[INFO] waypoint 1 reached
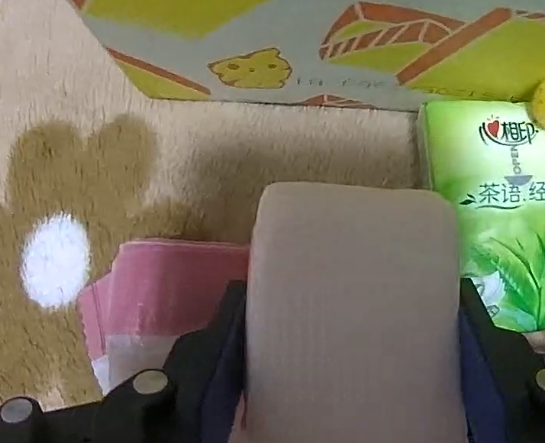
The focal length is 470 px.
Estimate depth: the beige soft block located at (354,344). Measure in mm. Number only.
99
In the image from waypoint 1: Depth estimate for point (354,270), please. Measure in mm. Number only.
104
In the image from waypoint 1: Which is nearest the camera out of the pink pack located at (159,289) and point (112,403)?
point (112,403)
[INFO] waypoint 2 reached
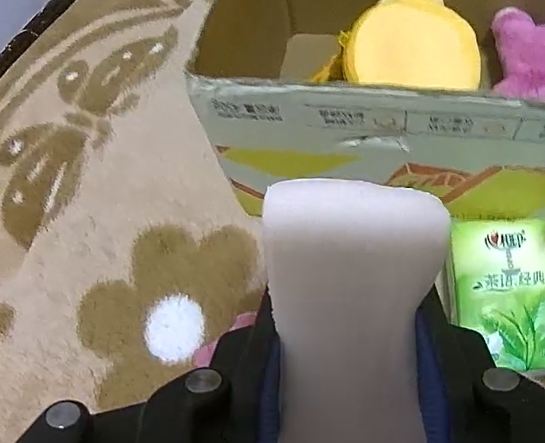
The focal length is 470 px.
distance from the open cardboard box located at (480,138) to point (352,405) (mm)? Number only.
108
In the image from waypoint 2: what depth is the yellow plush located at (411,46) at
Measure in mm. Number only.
234
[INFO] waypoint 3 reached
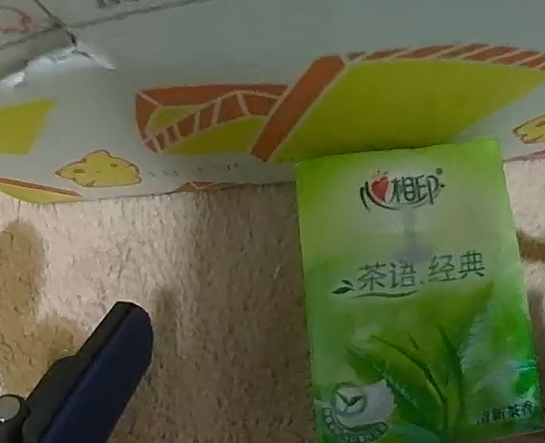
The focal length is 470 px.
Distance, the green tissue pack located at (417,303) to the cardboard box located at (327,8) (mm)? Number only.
66
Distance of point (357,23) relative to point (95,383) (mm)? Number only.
83
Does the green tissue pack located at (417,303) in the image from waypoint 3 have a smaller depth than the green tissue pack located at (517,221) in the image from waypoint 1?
yes
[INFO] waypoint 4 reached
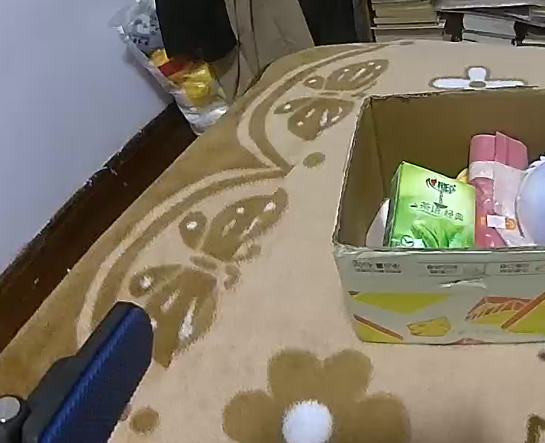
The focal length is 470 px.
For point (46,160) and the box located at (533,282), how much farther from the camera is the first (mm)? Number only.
909
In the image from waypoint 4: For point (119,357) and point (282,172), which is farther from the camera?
point (282,172)
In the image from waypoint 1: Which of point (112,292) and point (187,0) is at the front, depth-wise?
point (187,0)
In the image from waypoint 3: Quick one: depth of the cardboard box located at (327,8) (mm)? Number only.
63
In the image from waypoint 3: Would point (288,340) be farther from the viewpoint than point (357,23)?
yes
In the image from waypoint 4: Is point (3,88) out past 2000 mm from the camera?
no
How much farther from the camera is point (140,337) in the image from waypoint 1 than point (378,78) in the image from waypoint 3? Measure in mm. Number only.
49
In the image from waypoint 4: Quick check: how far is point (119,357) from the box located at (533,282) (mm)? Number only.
219
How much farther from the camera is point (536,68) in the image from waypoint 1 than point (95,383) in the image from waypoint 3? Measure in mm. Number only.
30
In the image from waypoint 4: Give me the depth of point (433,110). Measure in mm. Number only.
324
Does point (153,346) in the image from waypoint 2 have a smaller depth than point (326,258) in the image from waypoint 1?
no
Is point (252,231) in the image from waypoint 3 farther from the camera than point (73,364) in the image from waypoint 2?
no
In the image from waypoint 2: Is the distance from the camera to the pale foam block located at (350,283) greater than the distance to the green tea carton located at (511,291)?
no
